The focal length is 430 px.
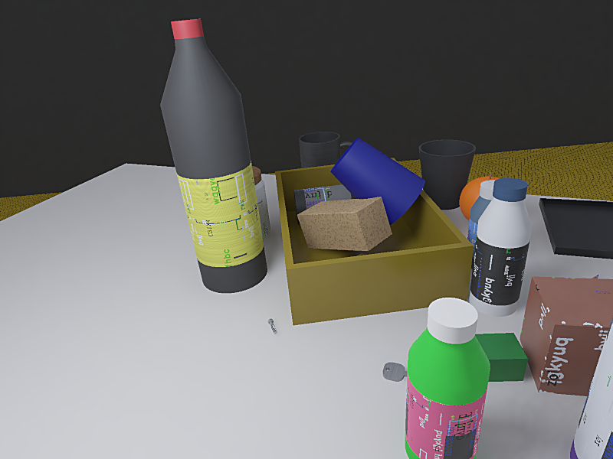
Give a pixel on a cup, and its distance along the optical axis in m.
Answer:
[378,178], 0.546 m

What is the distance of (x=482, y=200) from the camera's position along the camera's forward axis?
1.667 feet

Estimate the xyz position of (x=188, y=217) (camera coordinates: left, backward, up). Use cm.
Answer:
(14.2, -51.6, 1.4)

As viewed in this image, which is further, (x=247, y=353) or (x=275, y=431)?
(x=247, y=353)

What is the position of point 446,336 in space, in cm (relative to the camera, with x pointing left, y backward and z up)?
(-8.7, -26.6, -6.7)

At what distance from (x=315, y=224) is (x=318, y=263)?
0.469 ft

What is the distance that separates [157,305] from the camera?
533mm

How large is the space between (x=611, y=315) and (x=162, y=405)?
15.38 inches

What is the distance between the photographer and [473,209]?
0.518 m

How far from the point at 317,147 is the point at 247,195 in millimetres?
289

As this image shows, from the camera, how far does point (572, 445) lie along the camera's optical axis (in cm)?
31.8

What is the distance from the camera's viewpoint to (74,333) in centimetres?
49.7

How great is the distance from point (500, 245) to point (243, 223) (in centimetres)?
28.1

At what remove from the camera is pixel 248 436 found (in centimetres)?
35.9

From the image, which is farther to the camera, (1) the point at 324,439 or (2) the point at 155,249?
(2) the point at 155,249

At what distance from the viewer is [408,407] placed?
1.020 feet

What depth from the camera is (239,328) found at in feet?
1.579

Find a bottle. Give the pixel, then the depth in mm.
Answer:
[213, 164], 464 mm

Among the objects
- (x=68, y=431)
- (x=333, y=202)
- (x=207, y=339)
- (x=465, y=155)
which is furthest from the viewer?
(x=465, y=155)
